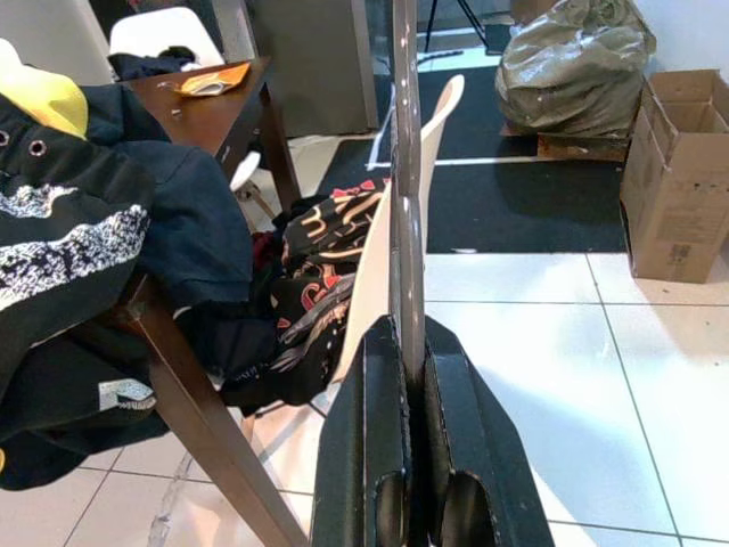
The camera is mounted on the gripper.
Prompt: What distance separates pixel [554, 32] from the camera? Reply in plain English.
Response: The picture puts pixel [554, 32] at a depth of 60.6 inches.

Prompt: Pixel [530, 392] is how far from pixel [666, 296]? Reply in plain English.
Response: distance from pixel [666, 296] to pixel [530, 392] is roughly 17.7 inches

Prompt: i need the depth for pixel [206, 446]
Reply in plain English.
Response: Pixel [206, 446] has a depth from the camera of 20.4 inches.

Prompt: Could you estimate how far pixel [694, 495] is from the camera? Reply in plain English.
Response: Pixel [694, 495] appears at a camera distance of 31.9 inches.

